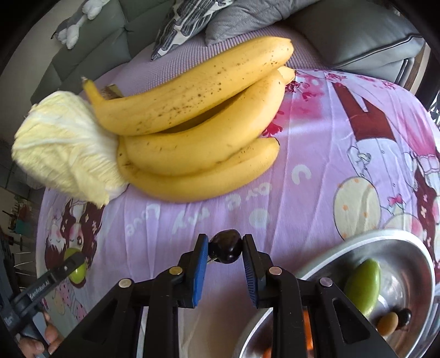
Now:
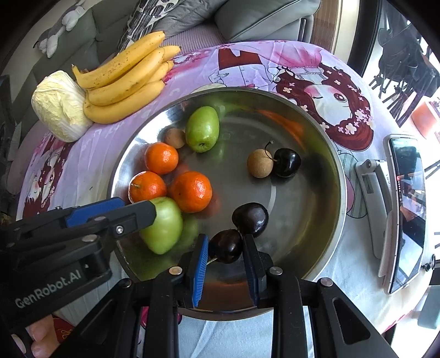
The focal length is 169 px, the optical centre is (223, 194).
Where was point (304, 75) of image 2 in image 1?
[430, 175]
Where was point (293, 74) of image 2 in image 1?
[423, 174]
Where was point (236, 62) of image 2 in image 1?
[371, 128]
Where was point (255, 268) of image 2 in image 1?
on the gripper
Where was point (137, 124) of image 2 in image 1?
hidden
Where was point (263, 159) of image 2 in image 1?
[392, 329]
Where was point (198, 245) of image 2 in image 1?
on the gripper
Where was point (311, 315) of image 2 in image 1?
on the gripper
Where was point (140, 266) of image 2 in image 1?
out of view
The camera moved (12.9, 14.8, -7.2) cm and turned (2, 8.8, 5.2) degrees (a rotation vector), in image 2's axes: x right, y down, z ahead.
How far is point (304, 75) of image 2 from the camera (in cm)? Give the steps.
In image 1: (430, 175)
Lens distortion: too large to triangulate
Estimated depth ≈ 20.1 cm
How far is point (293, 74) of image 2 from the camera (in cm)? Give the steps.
In image 1: (423, 174)
Lens distortion: too large to triangulate
Estimated depth ≈ 20.5 cm
